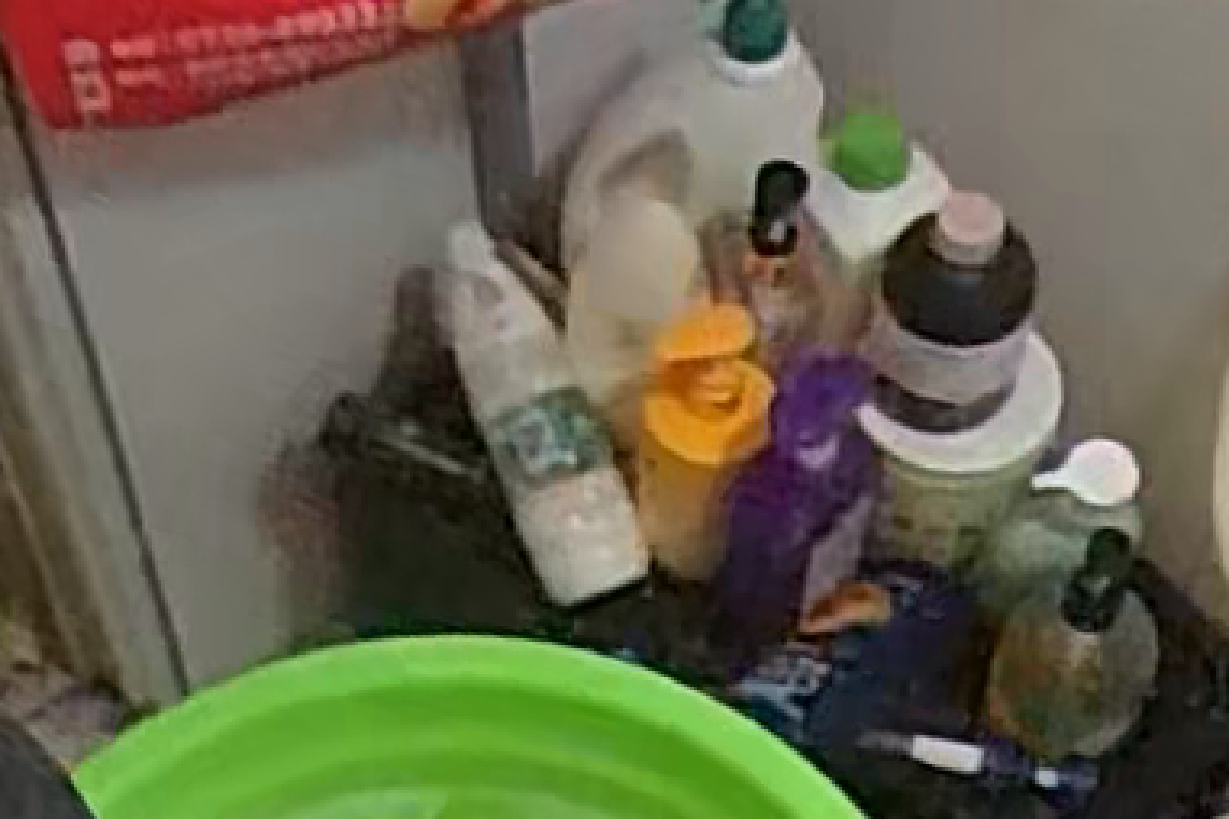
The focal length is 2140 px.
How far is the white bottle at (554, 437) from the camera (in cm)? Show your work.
Edge pixels: (461, 222), (609, 594)
True size ≈ 23.3 cm
Size in pixels = √((609 − 461)² + (594 − 222)²) = 400 px
Depth = focal length × true size / size in pixels = 2140 × 23.3 / 400 = 124.7 cm
